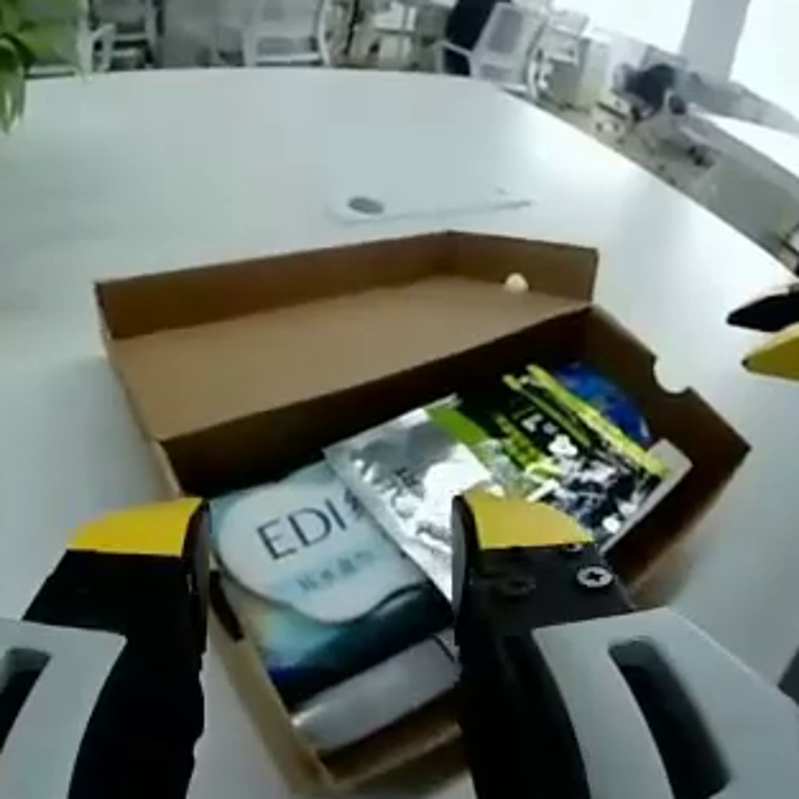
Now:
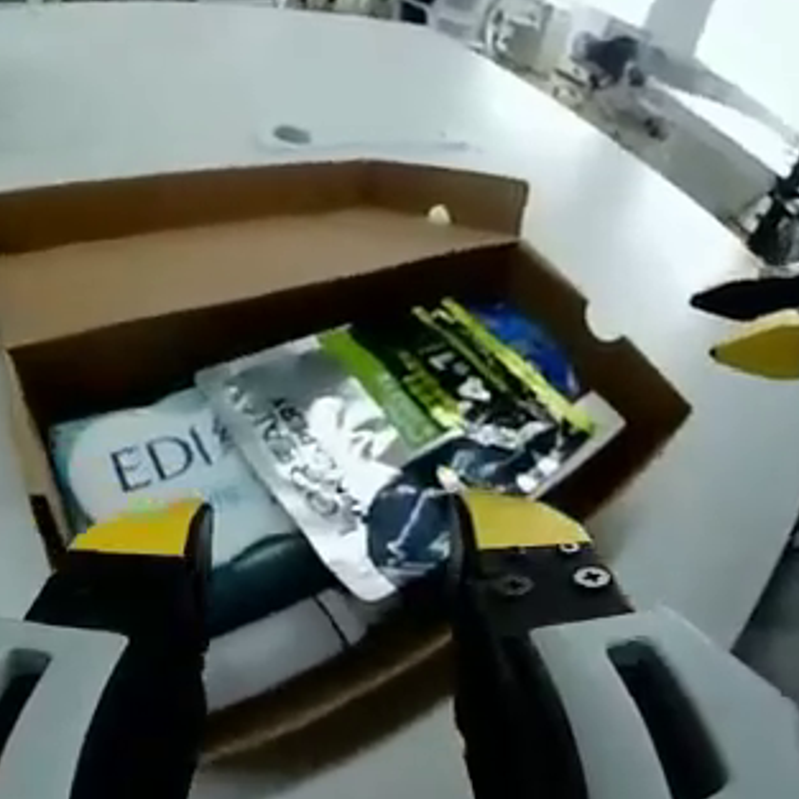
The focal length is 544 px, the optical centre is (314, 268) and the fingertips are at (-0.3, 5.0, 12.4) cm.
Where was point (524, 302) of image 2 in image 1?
[600, 362]
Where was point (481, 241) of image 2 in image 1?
[559, 309]
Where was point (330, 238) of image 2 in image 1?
[418, 310]
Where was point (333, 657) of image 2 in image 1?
[449, 689]
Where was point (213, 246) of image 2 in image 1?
[316, 326]
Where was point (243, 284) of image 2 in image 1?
[357, 365]
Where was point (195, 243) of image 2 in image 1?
[298, 324]
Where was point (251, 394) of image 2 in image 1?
[376, 466]
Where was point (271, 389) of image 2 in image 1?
[393, 460]
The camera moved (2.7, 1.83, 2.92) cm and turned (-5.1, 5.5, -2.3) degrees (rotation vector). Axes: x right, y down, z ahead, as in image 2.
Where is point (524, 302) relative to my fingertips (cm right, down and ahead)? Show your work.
Same point in image 1: (600, 362)
Lens distortion: too large to triangulate
Depth by eye: about 31.5 cm
Right of the camera: about 12.8 cm
Down from the camera: about 2.1 cm
Offset = (right, down, depth) - fingertips = (12.8, 2.1, 31.5) - (-0.3, 5.0, 12.4) = (13.1, -2.9, 19.1) cm
Would the fingertips close on that exact spot? no
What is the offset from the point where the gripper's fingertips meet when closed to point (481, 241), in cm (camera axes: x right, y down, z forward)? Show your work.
Same point in image 1: (559, 309)
Lens distortion: too large to triangulate
Depth by eye: about 31.1 cm
Right of the camera: about 9.8 cm
Down from the camera: about -1.6 cm
Offset = (right, down, depth) - fingertips = (9.8, -1.6, 31.1) - (-0.3, 5.0, 12.4) = (10.1, -6.6, 18.7) cm
Would the fingertips close on that exact spot? no
